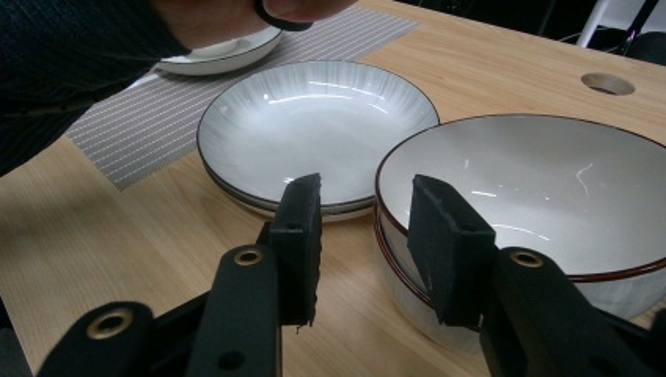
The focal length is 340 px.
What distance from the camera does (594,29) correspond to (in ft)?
4.82

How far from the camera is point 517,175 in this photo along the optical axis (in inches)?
6.86

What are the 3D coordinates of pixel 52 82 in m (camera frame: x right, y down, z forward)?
(-0.118, -0.045, 0.143)

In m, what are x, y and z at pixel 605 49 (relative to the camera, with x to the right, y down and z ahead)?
(1.315, -0.666, 1.631)

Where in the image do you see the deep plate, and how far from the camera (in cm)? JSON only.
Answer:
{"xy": [314, 118], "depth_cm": 30.5}

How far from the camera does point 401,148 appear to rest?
174 mm

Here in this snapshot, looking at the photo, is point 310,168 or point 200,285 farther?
point 310,168

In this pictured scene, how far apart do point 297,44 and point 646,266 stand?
1.429 feet

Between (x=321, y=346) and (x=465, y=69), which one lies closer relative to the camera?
(x=321, y=346)

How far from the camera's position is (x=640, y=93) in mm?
351

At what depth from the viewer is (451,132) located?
184 millimetres

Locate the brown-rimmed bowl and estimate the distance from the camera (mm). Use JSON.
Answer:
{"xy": [519, 172], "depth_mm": 174}

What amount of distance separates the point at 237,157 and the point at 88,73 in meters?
0.13

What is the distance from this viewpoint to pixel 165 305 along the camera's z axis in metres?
0.20

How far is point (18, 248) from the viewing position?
8.96 inches

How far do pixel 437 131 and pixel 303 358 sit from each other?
0.455 ft

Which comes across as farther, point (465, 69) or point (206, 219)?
point (465, 69)

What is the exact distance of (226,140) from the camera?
269 millimetres

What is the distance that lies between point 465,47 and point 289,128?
0.928 ft
